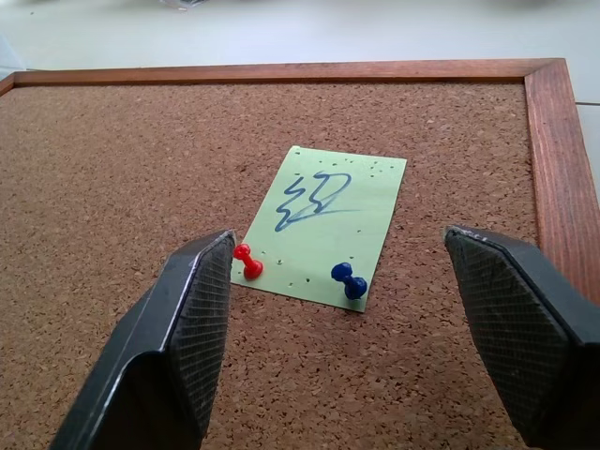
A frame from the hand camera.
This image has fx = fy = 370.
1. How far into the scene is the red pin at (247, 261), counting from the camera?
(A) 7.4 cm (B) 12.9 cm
B
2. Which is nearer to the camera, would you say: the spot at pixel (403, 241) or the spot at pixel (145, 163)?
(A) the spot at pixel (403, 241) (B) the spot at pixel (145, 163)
A
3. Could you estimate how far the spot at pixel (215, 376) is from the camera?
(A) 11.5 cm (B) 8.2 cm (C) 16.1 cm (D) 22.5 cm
B
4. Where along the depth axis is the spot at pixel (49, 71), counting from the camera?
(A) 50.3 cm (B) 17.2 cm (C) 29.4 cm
C
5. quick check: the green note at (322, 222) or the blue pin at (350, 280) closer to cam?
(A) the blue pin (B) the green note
A
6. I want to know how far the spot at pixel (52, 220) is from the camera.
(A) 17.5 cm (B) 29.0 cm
A
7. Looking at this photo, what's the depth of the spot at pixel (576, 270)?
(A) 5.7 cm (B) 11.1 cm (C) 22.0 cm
B
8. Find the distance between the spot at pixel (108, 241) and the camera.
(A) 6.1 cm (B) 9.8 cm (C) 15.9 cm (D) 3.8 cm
C
